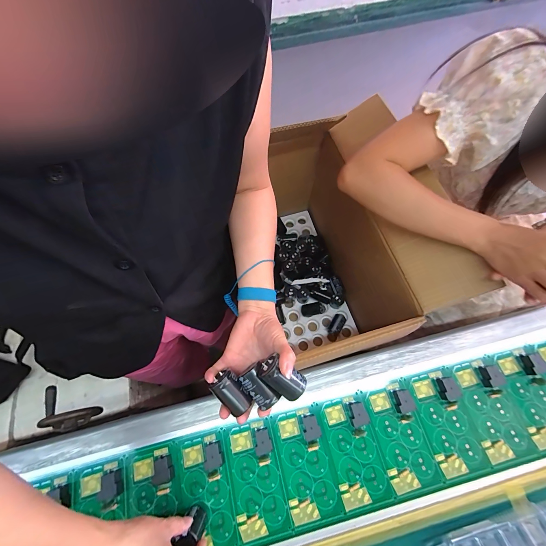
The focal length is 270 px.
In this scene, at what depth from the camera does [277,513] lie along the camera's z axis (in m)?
0.395

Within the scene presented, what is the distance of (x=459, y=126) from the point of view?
38.1 cm

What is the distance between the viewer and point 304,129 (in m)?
0.627

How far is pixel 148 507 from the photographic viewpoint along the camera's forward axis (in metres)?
0.402

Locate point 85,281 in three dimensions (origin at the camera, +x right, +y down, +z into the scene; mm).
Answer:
(-167, 8, 237)

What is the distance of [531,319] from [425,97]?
1.416ft

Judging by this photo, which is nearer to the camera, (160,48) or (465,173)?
(160,48)

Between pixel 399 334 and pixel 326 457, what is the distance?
0.759 ft

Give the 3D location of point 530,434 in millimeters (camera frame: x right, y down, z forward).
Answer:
(407, 255, 420)

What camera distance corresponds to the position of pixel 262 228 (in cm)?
40.6

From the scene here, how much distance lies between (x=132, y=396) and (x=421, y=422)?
655 mm

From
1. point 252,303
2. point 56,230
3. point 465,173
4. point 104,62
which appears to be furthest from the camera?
point 465,173

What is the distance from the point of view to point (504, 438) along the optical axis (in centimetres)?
42.1

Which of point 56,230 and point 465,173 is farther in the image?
point 465,173

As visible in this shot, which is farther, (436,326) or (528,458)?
(436,326)

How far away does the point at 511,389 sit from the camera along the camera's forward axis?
1.458 feet

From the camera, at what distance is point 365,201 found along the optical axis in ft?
1.389

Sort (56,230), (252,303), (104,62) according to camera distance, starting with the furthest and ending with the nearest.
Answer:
1. (252,303)
2. (56,230)
3. (104,62)

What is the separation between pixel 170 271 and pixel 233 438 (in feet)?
1.005

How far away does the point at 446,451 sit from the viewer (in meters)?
0.418

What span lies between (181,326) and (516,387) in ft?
1.852

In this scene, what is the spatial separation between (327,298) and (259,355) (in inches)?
16.06

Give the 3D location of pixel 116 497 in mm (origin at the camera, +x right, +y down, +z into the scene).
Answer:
(-239, 342, 406)
